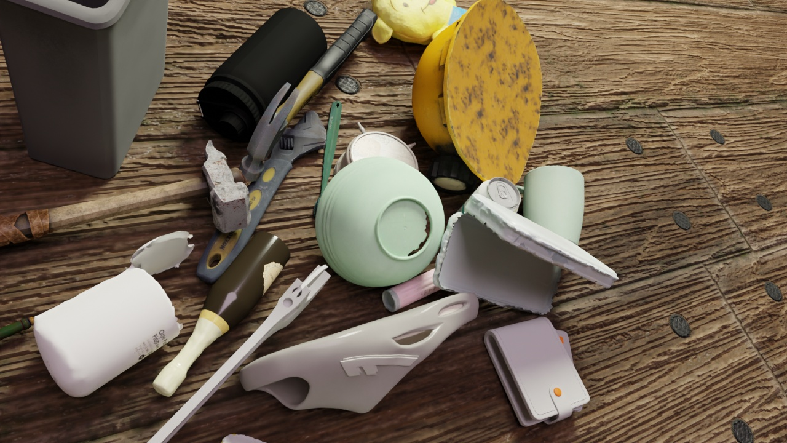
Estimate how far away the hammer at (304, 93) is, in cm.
70.5
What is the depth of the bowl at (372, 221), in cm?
61.8
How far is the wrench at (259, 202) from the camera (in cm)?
65.4
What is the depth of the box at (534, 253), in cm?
65.4
